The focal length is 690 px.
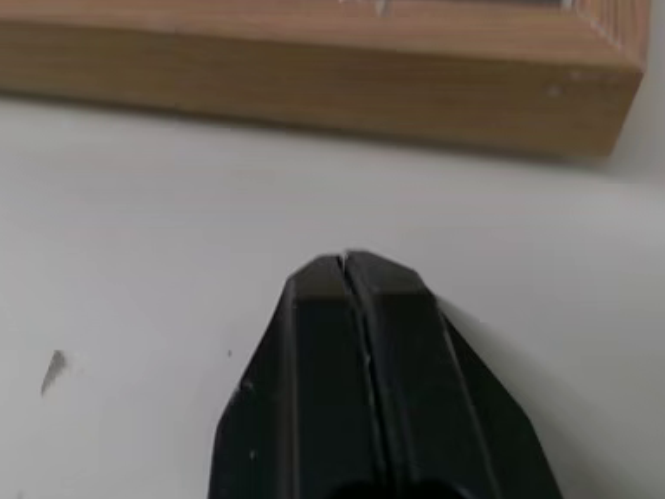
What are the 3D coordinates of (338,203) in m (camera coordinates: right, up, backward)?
(0.001, 0.007, -0.109)

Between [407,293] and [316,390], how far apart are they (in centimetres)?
1.7

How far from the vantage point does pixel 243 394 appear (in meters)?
0.070

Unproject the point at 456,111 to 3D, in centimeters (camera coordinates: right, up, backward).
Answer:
(1.7, 2.0, -9.8)

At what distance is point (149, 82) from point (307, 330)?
6.1 centimetres

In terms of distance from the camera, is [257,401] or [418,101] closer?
[257,401]

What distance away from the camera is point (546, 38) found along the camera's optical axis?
0.284 feet

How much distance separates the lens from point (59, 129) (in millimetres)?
127

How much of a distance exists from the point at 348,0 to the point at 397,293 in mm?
44

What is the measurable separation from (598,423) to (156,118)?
87 millimetres

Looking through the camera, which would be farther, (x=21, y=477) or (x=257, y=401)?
(x=21, y=477)

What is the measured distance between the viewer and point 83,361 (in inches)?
4.10

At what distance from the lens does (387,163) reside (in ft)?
0.361

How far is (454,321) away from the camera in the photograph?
0.321ft

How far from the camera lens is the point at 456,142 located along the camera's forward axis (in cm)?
10.9

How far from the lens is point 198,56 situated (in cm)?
10.3

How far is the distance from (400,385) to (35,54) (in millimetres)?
89

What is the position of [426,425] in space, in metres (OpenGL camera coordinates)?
(0.008, -0.016, -0.063)

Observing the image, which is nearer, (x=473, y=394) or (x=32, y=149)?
(x=473, y=394)

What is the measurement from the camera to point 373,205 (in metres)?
0.107

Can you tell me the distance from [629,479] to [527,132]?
0.153 ft
